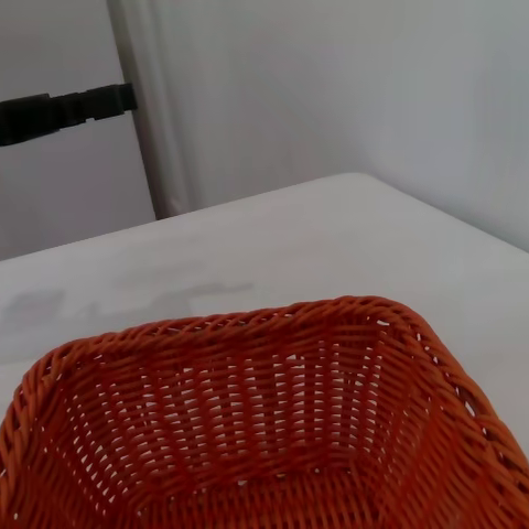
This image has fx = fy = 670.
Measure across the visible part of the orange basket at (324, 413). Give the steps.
Real size ≈ 21.5 cm
Opposite edges: (6, 414), (493, 412)
Size in pixels = √((493 - 6)² + (414 - 412)²) = 487 px
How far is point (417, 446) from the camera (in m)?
0.333
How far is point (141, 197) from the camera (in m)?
1.705
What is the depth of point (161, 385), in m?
0.356
